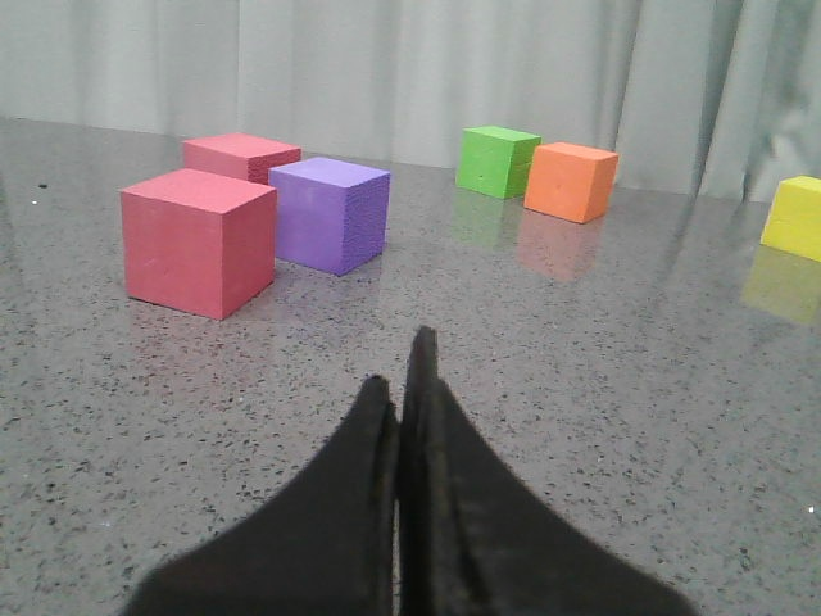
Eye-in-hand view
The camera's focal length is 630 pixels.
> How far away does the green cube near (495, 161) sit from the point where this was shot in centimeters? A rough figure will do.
64 cm
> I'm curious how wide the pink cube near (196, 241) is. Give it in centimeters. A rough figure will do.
8 cm
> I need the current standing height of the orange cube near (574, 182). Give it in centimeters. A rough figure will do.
6 cm
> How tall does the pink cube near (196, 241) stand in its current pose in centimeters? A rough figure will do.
6 cm
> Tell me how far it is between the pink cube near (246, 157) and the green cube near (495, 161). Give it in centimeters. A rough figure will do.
29 cm
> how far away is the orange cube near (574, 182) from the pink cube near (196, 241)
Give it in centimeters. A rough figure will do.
37 cm
